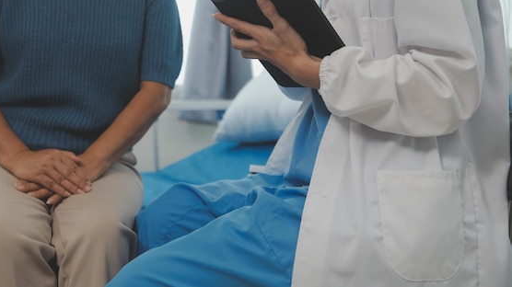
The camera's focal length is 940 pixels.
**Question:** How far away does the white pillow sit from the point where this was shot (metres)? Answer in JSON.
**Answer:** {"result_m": 2.7}

